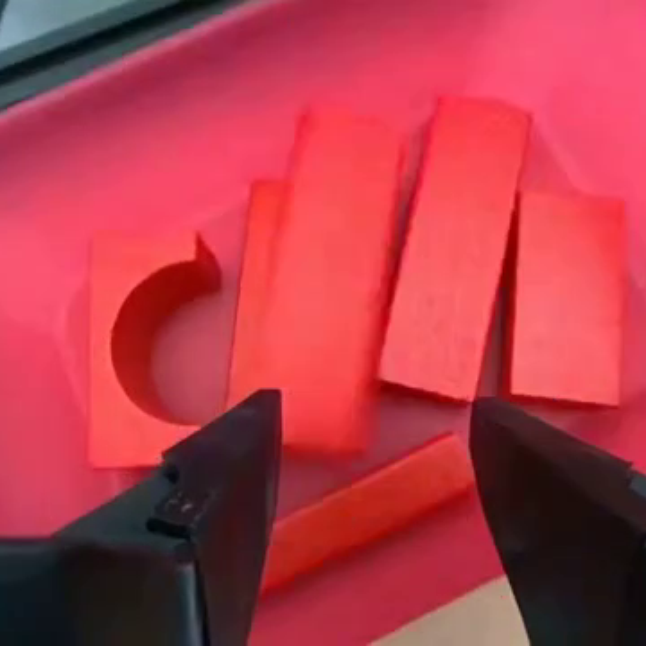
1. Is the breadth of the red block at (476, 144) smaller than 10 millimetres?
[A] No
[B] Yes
[A]
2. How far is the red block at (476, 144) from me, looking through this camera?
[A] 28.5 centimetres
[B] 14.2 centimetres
[B]
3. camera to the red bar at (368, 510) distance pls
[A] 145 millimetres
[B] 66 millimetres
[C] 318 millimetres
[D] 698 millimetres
[A]
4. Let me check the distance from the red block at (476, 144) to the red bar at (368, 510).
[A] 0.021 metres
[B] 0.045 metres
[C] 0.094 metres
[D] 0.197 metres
[C]
